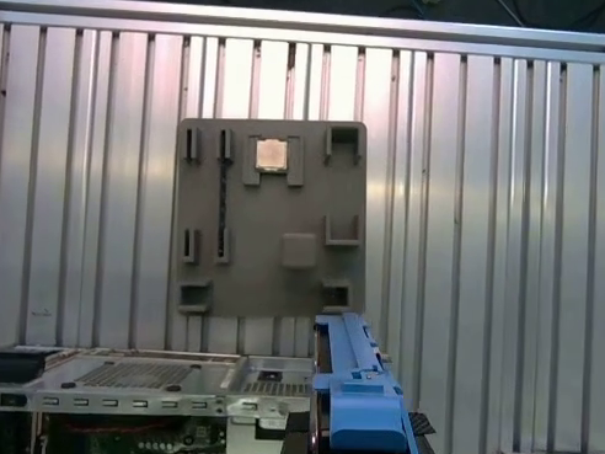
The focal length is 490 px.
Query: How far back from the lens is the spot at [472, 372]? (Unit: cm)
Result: 53.8 centimeters.
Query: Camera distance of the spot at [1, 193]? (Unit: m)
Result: 0.551 meters.
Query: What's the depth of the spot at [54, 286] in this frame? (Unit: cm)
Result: 54.3 centimeters.
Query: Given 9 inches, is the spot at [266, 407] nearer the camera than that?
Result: No.
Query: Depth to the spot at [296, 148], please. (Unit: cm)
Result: 54.1 centimeters.
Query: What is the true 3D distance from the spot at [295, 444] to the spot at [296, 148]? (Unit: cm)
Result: 43.3 centimeters.
